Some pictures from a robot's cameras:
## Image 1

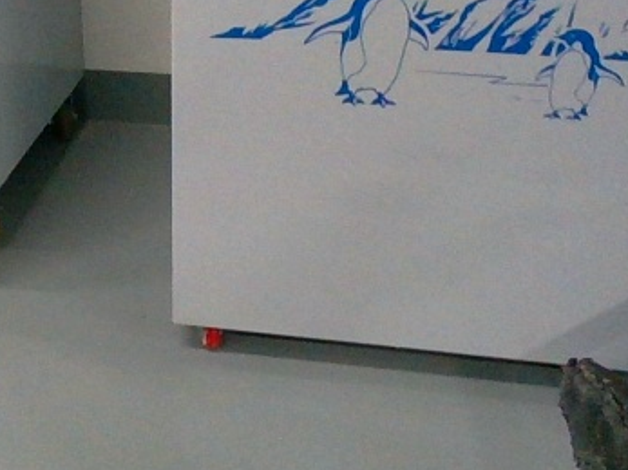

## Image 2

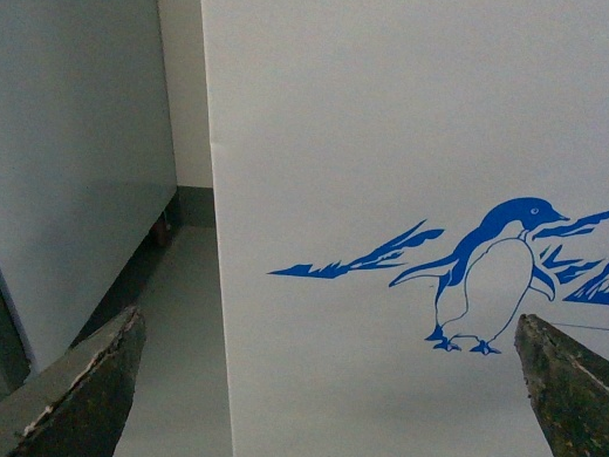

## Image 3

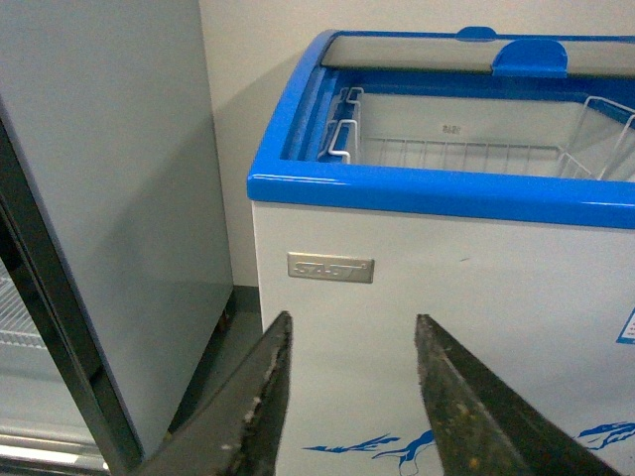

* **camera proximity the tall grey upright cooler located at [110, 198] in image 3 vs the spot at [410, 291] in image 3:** spot at [410, 291] in image 3
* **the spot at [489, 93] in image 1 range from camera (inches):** 25.4
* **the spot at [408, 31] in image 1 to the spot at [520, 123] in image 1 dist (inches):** 5.1
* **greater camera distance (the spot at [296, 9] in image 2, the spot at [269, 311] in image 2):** spot at [269, 311] in image 2
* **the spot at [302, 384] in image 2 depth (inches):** 15.5
